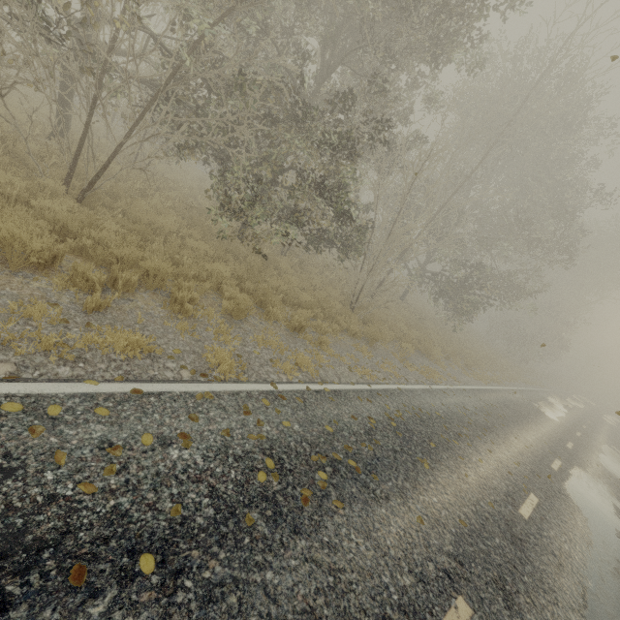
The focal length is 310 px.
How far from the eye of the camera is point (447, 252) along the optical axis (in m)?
18.1

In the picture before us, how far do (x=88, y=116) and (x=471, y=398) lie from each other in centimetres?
1451

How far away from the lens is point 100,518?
97.3 inches

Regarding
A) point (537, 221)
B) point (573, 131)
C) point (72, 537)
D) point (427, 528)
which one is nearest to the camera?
point (72, 537)

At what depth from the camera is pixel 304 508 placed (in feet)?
11.7

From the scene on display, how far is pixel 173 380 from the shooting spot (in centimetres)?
443

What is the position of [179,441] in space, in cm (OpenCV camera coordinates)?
(-146, 147, 347)

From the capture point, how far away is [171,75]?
7180 millimetres

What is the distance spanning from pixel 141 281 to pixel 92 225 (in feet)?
5.48

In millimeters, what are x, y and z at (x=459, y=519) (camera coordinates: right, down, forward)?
(2354, 3298, 4875)

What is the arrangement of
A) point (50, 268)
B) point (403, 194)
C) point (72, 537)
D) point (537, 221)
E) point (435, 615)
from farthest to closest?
point (537, 221) → point (403, 194) → point (50, 268) → point (435, 615) → point (72, 537)

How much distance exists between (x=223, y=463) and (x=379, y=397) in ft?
15.3

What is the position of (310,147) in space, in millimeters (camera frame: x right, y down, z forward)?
(14, -4588, 8766)

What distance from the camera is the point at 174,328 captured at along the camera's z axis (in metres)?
5.59

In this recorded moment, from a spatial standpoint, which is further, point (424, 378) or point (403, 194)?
point (403, 194)

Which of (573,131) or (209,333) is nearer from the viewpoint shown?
(209,333)

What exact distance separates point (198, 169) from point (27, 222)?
22259mm

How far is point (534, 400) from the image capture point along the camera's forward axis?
19031 mm

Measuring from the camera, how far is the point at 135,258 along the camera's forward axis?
622 centimetres

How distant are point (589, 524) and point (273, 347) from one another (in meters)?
8.80

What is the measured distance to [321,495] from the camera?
12.6 feet

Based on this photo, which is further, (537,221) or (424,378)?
(537,221)

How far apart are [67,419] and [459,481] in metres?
6.35
